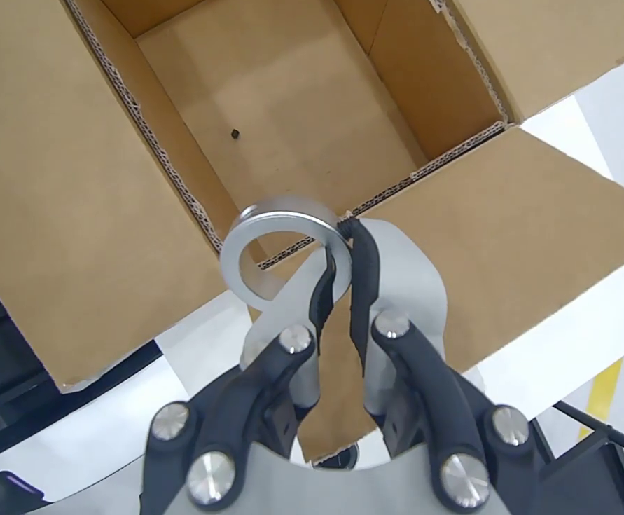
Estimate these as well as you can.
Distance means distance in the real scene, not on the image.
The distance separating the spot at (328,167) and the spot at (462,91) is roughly 16.6 centimeters.
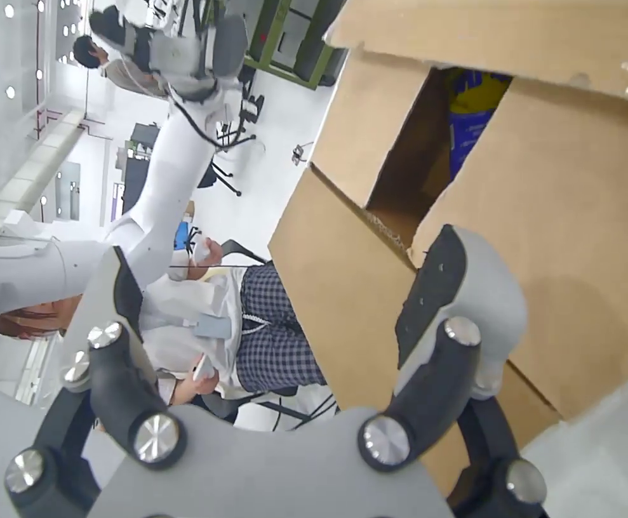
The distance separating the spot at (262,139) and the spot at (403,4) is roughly 251.2 centimeters.
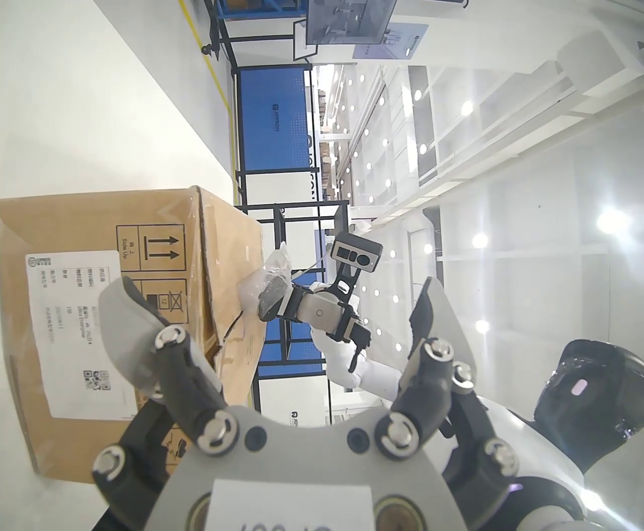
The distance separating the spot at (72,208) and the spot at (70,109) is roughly 15.2 centimeters.
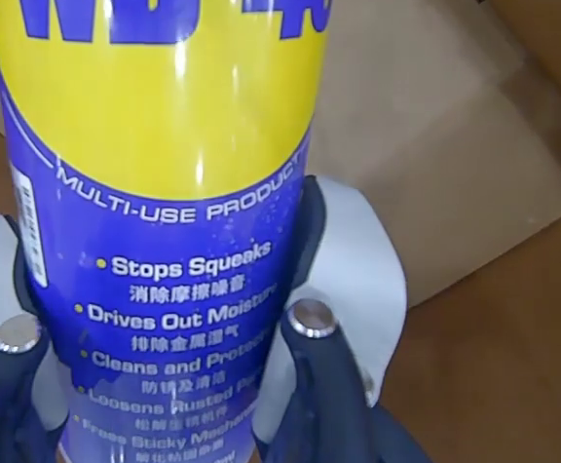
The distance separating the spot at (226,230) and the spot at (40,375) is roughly 4.5 centimeters.
